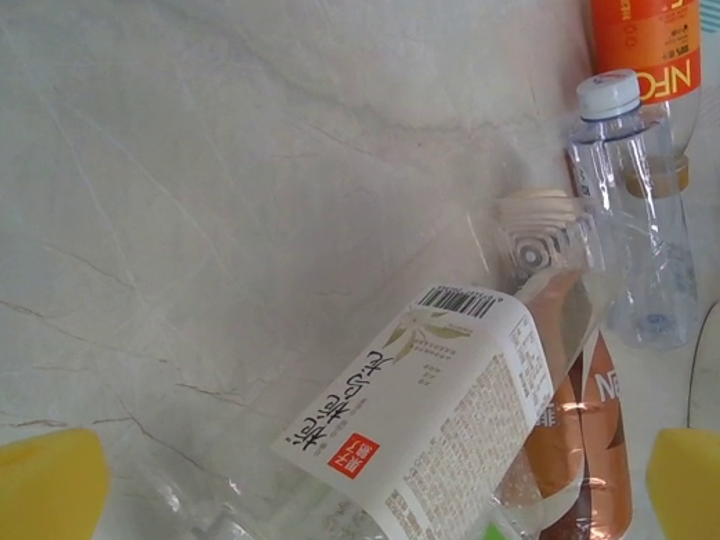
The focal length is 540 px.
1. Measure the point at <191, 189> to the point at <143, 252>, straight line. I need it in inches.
0.9 inches
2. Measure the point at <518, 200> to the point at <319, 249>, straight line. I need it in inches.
4.5 inches
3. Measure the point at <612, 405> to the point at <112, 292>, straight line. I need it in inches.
8.3 inches
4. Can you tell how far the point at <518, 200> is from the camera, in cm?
26.2 centimetres
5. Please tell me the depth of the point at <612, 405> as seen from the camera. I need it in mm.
242 millimetres
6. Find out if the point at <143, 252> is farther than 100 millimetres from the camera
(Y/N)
Y
